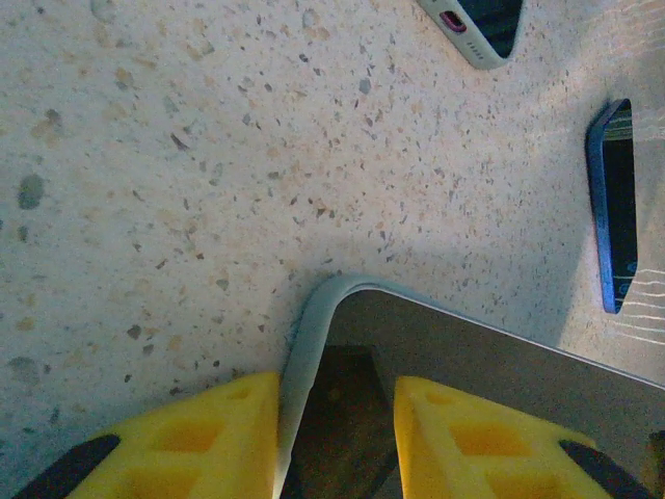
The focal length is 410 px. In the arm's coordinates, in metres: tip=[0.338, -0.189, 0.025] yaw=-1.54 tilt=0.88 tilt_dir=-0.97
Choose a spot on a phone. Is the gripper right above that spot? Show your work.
Phone: at (610, 160)
Where the gripper would land: (316, 388)
Gap right in the image ≈ 0.247 m
Gap up in the image ≈ 0.084 m
Image right, in the arm's axes = (cos(yaw), sin(yaw)) = (cos(-1.54), sin(-1.54)) = (0.031, -1.000)
Image up, in the arm's axes = (-sin(yaw), cos(yaw)) = (1.000, 0.031)
Move = gap right × image right + gap up × image up = 0.247 × (0.031, -1.000) + 0.084 × (1.000, 0.031) = (0.092, -0.244) m
Target = tip + move = (0.338, -0.189) + (0.092, -0.244) = (0.430, -0.433) m
Length of the move = √(0.092² + (-0.244)²) = 0.261 m
Lined up (within 0.02 m)? 0.261 ≥ 0.02, so no
